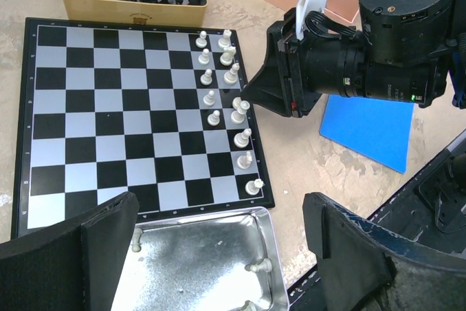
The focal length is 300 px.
Q: Would the board go between two walls 5 inches apart?
A: No.
Q: Estimate the distance between the camera and the white pawn at x=201, y=40. A rough figure will do. Write numbers in words.
A: Seventeen inches.
Q: Checking: how far is the white pawn at x=201, y=40 from the board at x=116, y=135? A rough figure will do. Write numbers in words.
A: Seven inches.
